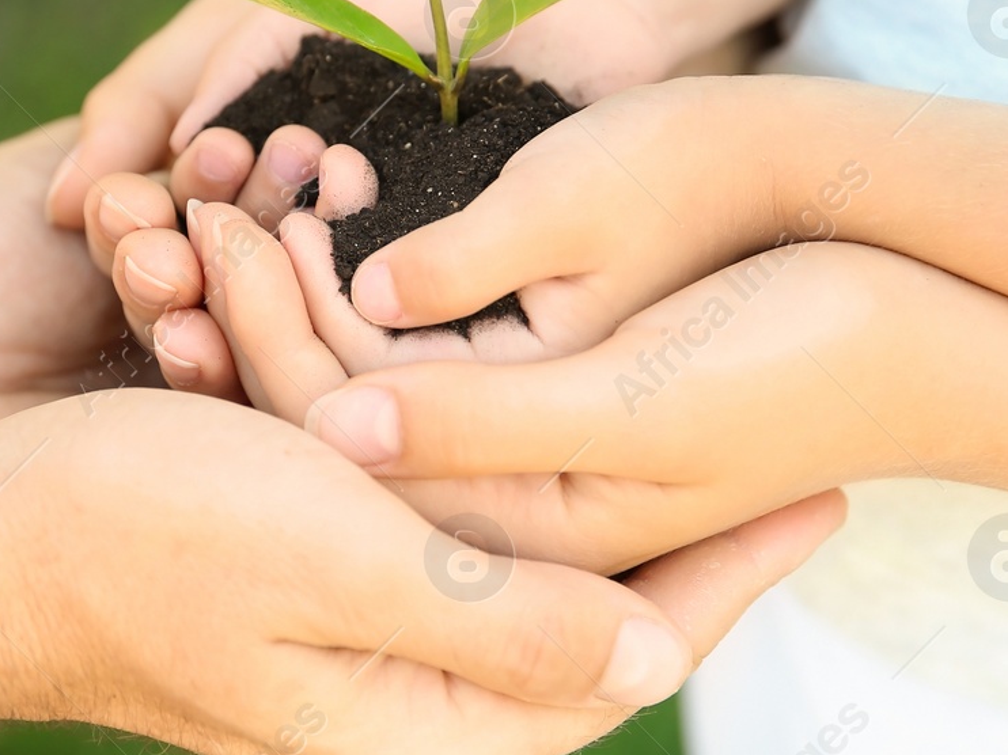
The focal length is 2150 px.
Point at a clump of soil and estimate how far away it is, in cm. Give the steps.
Position in the image: (401, 141)
Endpoints: (245, 94), (497, 171)
Apparent span = √((497 - 245)² + (171 - 94)²) = 264 px
True span ≈ 5.6 cm
Distance = focal length × true span / apparent span = 2150 × 5.6 / 264 = 45.6 cm
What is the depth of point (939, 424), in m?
0.402
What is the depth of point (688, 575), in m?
0.422
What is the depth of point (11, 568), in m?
0.414
